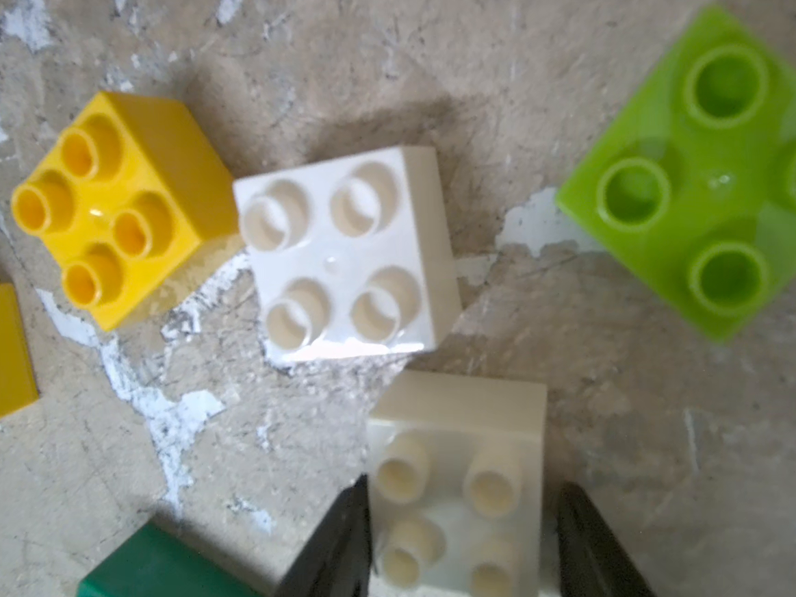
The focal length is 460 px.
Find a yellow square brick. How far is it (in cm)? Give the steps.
Position in the image: (125, 201)
Edge pixels: (72, 123), (189, 292)
Size in the image = √((189 - 72)² + (292 - 123)²) = 206 px
Real size ≈ 4.2 cm
Depth = focal length · real size / size in the image = 460 · 4.2 / 206 = 9.4 cm
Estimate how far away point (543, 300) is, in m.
0.091
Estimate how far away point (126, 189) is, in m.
0.086
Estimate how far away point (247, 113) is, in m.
0.099
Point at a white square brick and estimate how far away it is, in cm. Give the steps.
Position in the image: (454, 429)
Edge pixels: (370, 486), (541, 493)
Size in the image = √((541 - 370)² + (493 - 486)²) = 171 px
Real size ≈ 3.0 cm
Depth = focal length · real size / size in the image = 460 · 3.0 / 171 = 8.1 cm
